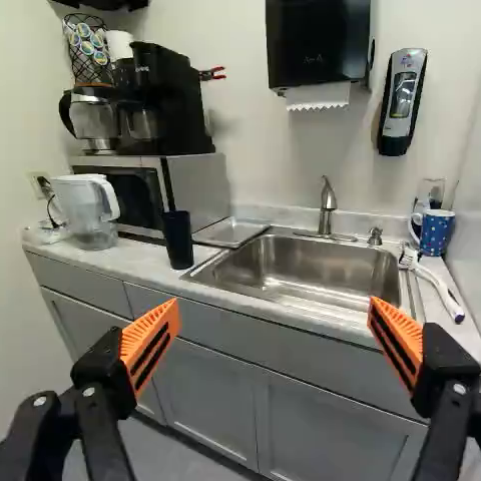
In this shot, the vertical image direction of the flat silver tray at (233, 233) with respect to the black coffee maker at (173, 100) is down.
Vertical direction of the sink at (303, 272) from the black coffee maker at (173, 100) in the frame: down
In this picture, the sink at (303, 272) is positioned, with respect to the white handle at (440, 293), to the left.
With the white handle at (440, 293) as reference, camera depth of the tap at (328, 200): farther.
The horizontal direction the sink at (303, 272) must move in the image to reach the black coffee maker at (173, 100) is left.
For the paper towel box at (318, 41) to get to the black coffee maker at (173, 100), it must be dragged across the image to the left.
direction to move the microwave at (197, 184) to reach the little pump at (375, 237), left or right: right
